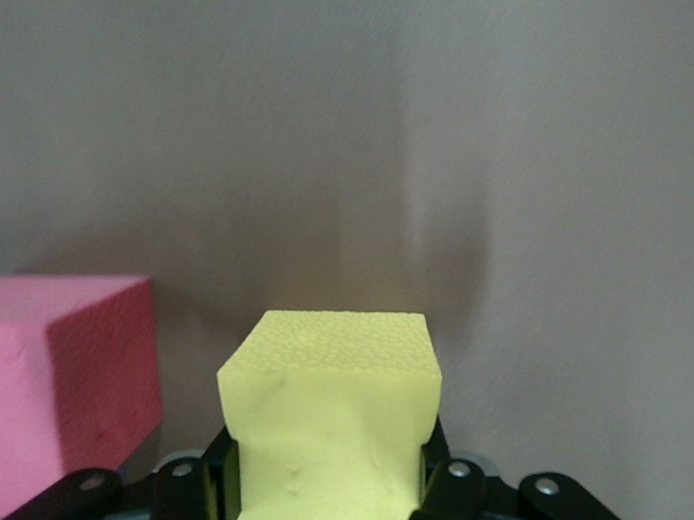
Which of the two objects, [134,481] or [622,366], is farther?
[134,481]

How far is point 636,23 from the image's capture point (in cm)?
15.7

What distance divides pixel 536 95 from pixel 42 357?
173mm

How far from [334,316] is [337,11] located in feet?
0.343

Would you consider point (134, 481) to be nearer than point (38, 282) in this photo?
No

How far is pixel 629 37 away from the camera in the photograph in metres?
0.157

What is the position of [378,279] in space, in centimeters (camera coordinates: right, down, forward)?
(1.2, 0.7, 17.8)

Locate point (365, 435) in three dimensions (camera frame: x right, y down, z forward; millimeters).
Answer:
(5, 46, 123)

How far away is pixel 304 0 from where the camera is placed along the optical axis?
16.3cm

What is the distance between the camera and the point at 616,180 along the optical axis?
0.166 metres

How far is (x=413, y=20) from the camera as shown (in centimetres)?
16.1

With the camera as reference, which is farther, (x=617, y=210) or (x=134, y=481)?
(x=134, y=481)

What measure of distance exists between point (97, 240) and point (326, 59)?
10.8 centimetres

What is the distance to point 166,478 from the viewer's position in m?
0.112

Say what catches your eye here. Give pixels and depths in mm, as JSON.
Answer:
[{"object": "held yellow block", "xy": [335, 438], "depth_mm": 124}]

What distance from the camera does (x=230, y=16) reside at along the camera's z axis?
0.166m

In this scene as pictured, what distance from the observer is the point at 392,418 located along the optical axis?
0.402 feet

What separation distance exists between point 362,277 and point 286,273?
29 millimetres
